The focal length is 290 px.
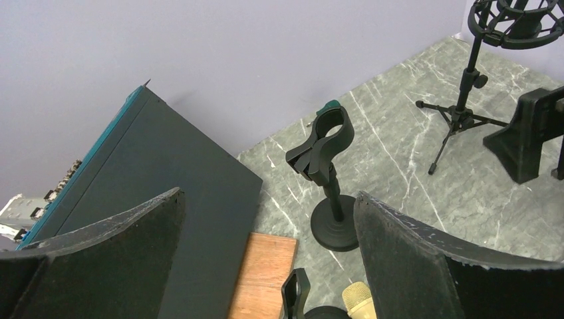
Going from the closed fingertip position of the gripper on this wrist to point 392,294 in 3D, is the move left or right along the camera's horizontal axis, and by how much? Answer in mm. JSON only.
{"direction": "right", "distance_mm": 46}

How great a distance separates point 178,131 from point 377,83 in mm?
516

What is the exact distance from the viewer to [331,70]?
0.685m

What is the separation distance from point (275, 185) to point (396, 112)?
1.066ft

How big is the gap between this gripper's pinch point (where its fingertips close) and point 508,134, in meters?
0.302

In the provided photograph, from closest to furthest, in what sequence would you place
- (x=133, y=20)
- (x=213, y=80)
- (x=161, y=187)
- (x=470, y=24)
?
(x=470, y=24) < (x=161, y=187) < (x=133, y=20) < (x=213, y=80)

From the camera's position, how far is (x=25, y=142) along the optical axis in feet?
1.648

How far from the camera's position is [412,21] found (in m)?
0.696

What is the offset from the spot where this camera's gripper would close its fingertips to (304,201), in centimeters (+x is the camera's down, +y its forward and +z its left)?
(6.4, 43.1, -5.4)

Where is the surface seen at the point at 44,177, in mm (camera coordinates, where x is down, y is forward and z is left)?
(32, 554, 461)

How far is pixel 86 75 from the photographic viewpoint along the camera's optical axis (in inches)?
18.92

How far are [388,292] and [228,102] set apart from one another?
568mm

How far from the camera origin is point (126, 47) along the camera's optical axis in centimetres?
48.1

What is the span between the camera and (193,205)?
459mm

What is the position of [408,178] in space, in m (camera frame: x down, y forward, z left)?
(0.033, 0.551, -0.244)

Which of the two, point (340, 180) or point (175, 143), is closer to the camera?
point (175, 143)

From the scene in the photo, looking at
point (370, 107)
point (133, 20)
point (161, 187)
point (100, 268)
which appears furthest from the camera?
point (370, 107)

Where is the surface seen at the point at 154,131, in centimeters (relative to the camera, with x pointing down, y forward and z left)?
(-4.5, 44.0, 19.4)

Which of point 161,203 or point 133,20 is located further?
point 133,20

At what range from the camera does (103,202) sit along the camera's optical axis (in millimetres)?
360

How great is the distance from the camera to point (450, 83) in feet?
2.201

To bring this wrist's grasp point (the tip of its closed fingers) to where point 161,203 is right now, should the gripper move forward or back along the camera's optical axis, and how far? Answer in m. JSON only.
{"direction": "back", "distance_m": 0.032}

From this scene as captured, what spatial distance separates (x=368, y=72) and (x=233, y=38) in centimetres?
36.9

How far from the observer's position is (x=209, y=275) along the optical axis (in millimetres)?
450

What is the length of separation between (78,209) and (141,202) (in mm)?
76

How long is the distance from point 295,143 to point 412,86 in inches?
12.57

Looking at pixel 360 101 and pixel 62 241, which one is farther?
pixel 360 101
